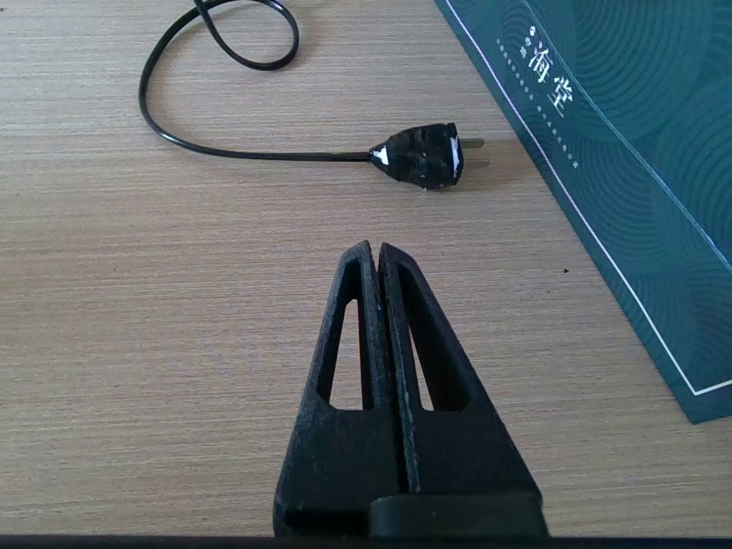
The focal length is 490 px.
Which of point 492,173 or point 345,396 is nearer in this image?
point 345,396

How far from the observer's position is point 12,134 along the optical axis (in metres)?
0.257

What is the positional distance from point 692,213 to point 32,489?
0.971 ft

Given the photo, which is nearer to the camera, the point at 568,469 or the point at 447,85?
the point at 568,469

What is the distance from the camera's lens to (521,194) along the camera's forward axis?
28.4cm

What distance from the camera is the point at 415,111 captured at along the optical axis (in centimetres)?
29.6

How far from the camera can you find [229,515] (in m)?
0.193

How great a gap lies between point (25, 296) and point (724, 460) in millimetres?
334

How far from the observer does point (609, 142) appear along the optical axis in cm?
24.3

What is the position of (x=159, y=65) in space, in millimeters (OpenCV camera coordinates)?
(-126, -126, 288)

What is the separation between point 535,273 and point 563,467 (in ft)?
0.312

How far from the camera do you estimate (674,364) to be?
0.792 ft

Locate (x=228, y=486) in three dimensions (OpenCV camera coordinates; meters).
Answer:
(-0.057, 0.087, 0.198)

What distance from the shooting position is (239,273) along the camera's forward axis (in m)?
0.240

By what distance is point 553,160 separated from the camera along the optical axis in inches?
11.06

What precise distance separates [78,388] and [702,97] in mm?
283

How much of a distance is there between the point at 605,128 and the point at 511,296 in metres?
0.092

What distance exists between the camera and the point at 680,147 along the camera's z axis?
0.211 metres

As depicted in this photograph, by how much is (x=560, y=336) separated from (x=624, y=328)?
3.6 cm

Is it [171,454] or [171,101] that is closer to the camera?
[171,454]

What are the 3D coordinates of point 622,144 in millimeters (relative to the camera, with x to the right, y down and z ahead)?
(119, -61, 236)
